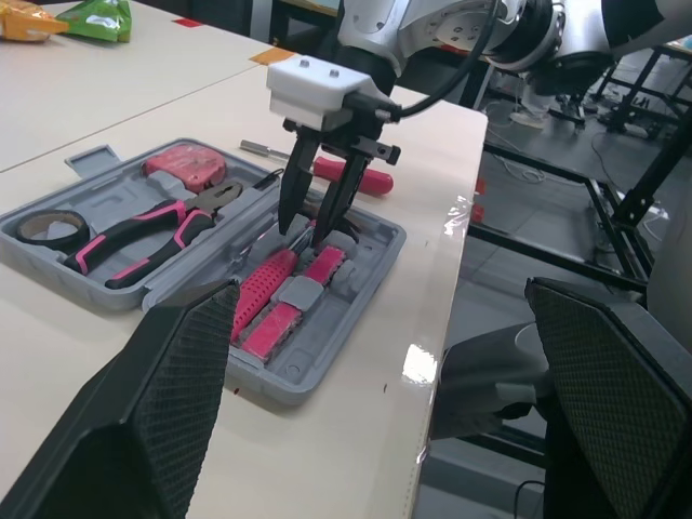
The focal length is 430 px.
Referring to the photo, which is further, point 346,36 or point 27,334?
point 346,36

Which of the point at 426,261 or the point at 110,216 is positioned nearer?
the point at 110,216

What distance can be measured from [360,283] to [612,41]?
10.85 inches

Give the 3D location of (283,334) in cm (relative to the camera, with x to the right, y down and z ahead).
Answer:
(-4.0, 4.8, 26.0)

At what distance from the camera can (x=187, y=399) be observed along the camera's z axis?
0.237 ft

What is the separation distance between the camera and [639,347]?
67mm

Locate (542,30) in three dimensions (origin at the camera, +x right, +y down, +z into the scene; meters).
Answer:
(0.148, -0.174, 0.327)

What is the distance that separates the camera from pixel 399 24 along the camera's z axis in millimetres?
286

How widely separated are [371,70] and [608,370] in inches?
10.58

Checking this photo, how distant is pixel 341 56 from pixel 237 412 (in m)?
0.24

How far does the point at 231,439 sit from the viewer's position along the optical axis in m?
0.22

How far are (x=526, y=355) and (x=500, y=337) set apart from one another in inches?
1.91

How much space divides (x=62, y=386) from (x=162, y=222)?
13.7cm

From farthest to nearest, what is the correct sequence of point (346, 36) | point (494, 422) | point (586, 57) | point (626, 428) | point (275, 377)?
1. point (494, 422)
2. point (586, 57)
3. point (346, 36)
4. point (275, 377)
5. point (626, 428)

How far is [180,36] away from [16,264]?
2.046 feet

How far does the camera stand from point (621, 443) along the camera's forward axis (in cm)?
6.8

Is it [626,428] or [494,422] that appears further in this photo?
[494,422]

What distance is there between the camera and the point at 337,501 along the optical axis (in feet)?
0.69

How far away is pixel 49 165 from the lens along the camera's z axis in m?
0.37

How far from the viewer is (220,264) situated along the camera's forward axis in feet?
0.98

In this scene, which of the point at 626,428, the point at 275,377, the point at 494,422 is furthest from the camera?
the point at 494,422

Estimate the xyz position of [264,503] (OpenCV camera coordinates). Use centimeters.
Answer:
(-4.1, 11.8, 20.1)

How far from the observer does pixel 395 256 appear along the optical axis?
347 mm
